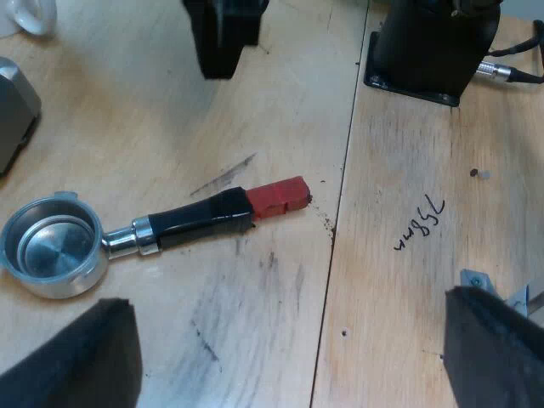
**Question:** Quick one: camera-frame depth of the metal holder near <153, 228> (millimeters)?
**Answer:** That's 349 mm.

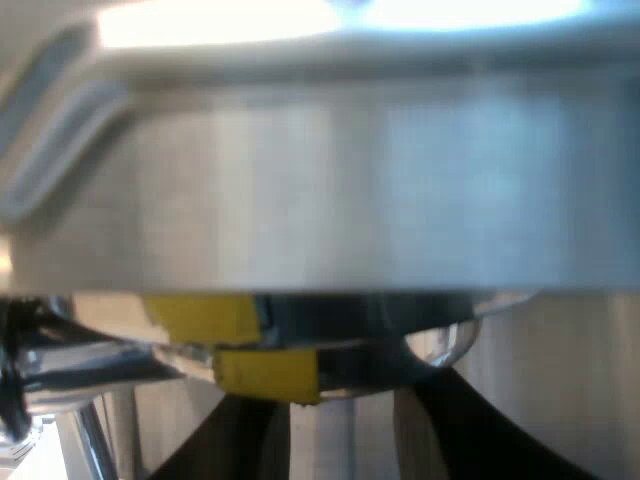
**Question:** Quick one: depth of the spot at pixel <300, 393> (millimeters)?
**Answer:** That's 82 mm.

